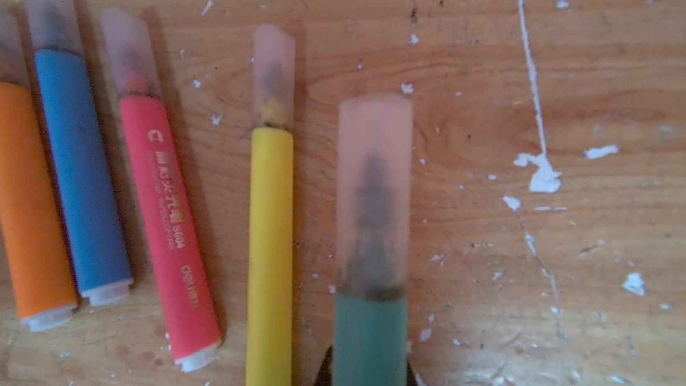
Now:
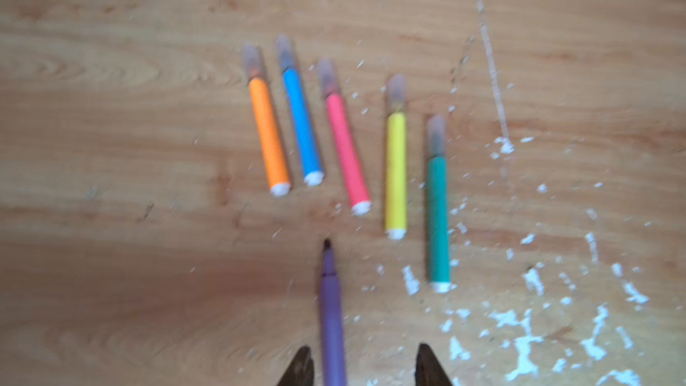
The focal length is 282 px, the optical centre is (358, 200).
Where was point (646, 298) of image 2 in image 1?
out of view
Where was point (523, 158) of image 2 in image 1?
[589, 204]
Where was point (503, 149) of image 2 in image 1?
[535, 184]
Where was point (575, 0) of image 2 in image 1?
out of view
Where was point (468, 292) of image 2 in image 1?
out of view
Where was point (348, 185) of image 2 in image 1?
[166, 309]
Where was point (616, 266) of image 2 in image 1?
out of view
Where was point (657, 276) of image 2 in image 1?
out of view
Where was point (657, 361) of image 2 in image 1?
out of view
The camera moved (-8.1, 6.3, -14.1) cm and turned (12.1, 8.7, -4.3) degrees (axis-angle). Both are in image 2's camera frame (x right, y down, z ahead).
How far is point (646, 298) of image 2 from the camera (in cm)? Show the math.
Same point in image 1: out of view, so can't triangulate
Depth: about 21.9 cm
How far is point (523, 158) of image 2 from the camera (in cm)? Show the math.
Same point in image 1: (589, 204)
Lens distortion: small
Without the rotation = (589, 204) rotated by (-12.1, -8.7, 4.3) degrees = (527, 276)
Disparity in y = 276 - 158 = 118 px
Pixels from centre = 276 - 200 = 76 px
Depth = (focal length * move down - pixels from centre * move ahead) / disparity = (282 * 6.3 - 76 * (-14.1)) / 118 = (1776.6 - (-1071.6)) / 118 = 2848.2 / 118 = 24.1 cm
